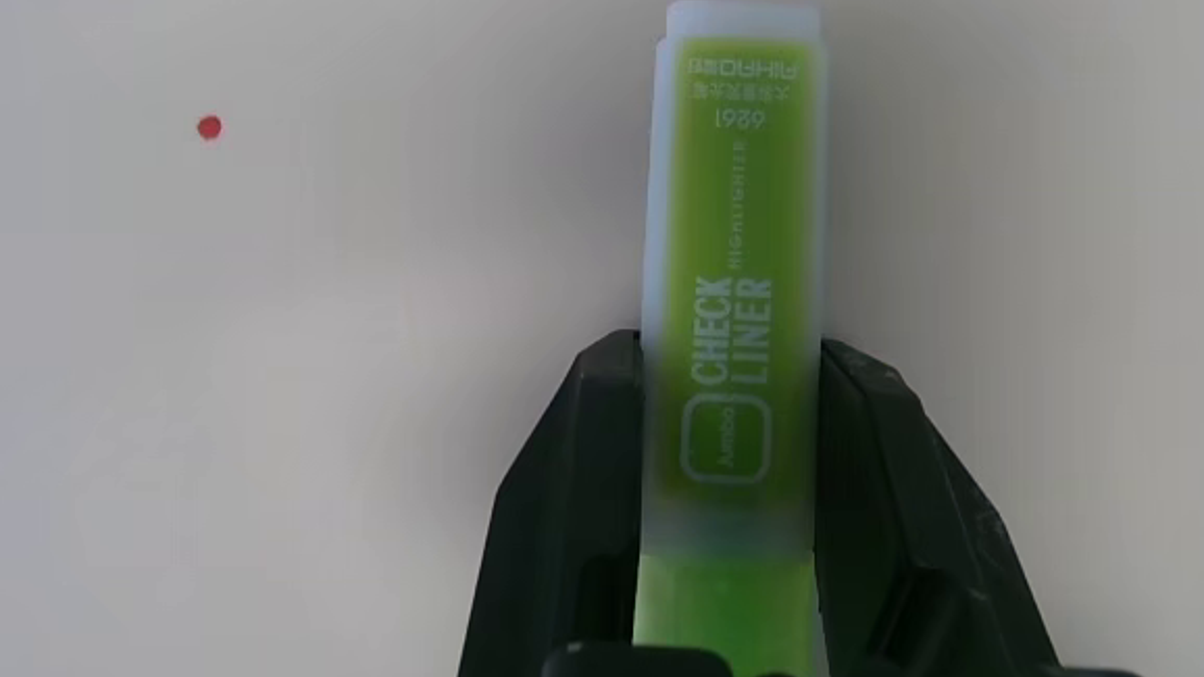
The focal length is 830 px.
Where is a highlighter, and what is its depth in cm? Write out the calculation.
Position in the image: (734, 253)
Edges: (643, 342), (818, 346)
Size in the image = √((818 − 643)² + (346 − 342)²) = 175 px
True size ≈ 2.2 cm
Depth = focal length × true size / size in the image = 830 × 2.2 / 175 = 10.4 cm
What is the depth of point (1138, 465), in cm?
11.3
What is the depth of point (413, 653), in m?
0.127
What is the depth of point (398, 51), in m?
0.133
